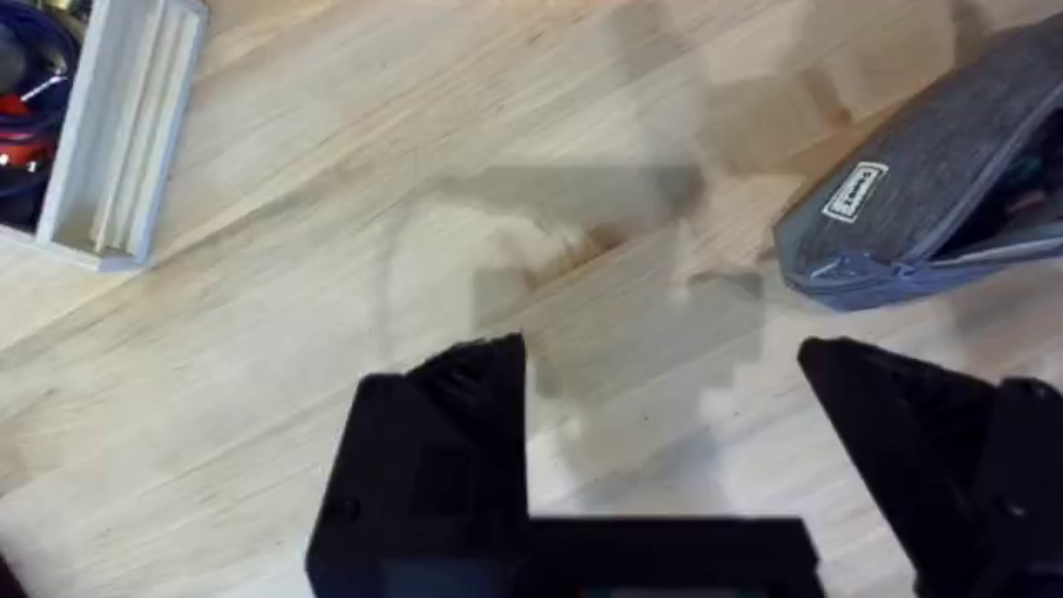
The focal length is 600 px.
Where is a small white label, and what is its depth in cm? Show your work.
Position in the image: (854, 191)
Edge pixels: (836, 218), (873, 163)
Size in the image = sqrt((873 - 836)^2 + (218 - 163)^2) = 66 px
Physical size ≈ 3.7 cm
Depth = focal length * physical size / size in the image = 600 * 3.7 / 66 = 33.6 cm
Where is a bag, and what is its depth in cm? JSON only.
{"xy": [935, 210], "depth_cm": 30.7}
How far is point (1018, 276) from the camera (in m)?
0.396
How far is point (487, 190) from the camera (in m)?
0.405
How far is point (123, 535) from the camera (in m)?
0.439
